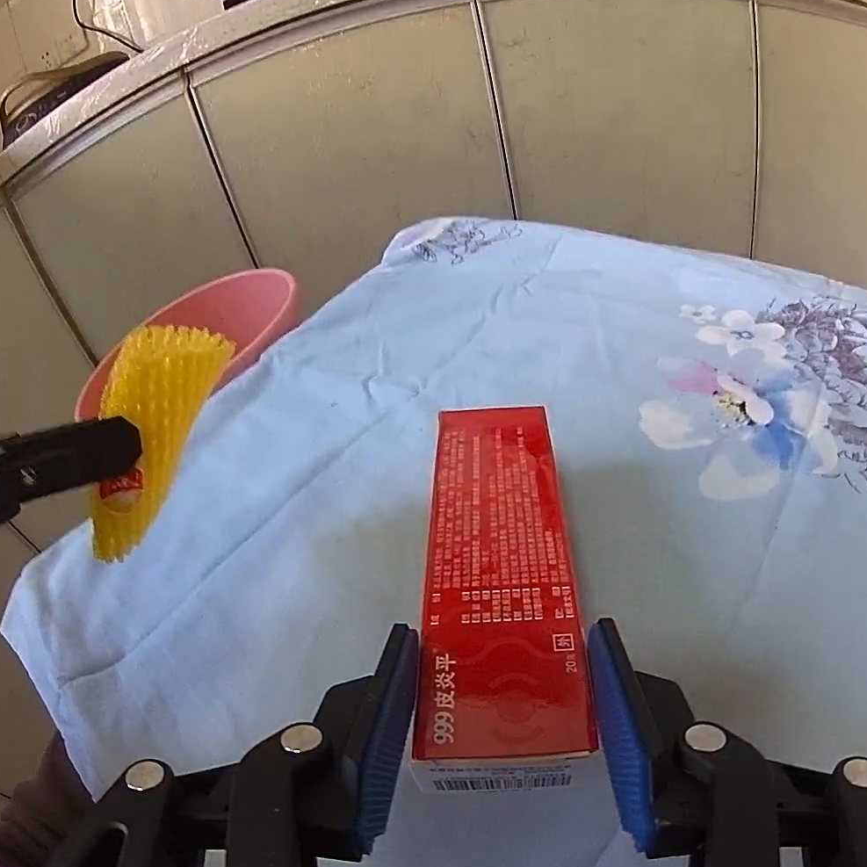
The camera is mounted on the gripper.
> Where is the blue floral cloth located at [829, 502] relative to the red carton located at [502, 700] in the image, left or right?
right
> To get the blue floral cloth located at [829, 502] onto the red carton located at [502, 700], is the required image direction down or up?
down
> Does the pink bin located at [248, 307] have to shift right or left so it's in the horizontal middle of the photo?
right
> is the red carton located at [502, 700] less than 0.064 metres across
yes
> with the red carton located at [502, 700] as reference, is the pink bin located at [248, 307] up or down in the image
up
> To end up at the pink bin located at [248, 307], does the red carton located at [502, 700] have to move farther from the camera or closer to it?
farther
> Seen from the camera, does the blue floral cloth located at [829, 502] have to move closer or farther to get over to the pink bin located at [248, 307]?
farther
